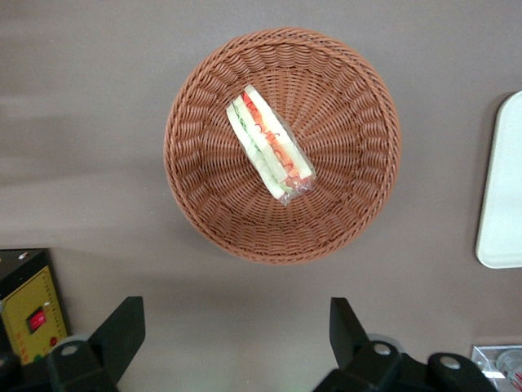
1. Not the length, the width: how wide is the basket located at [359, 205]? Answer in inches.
11in
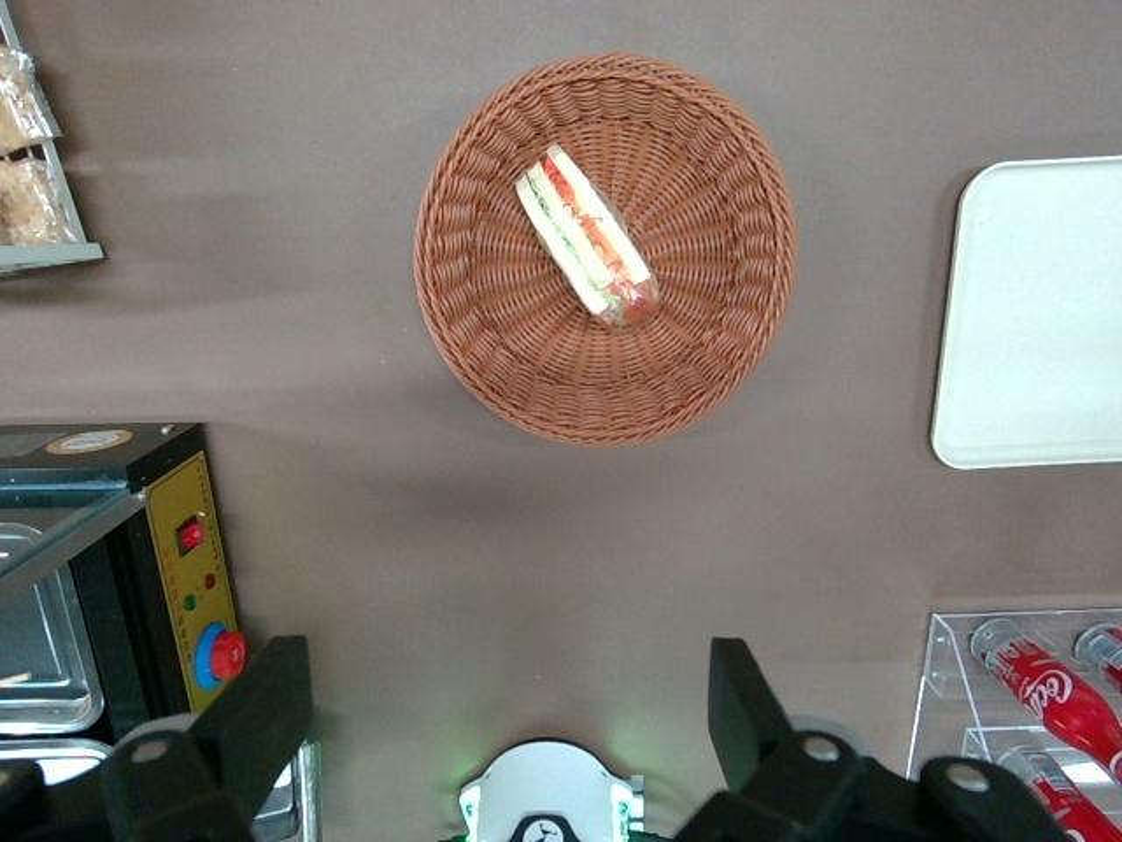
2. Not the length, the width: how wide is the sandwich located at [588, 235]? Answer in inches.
2in
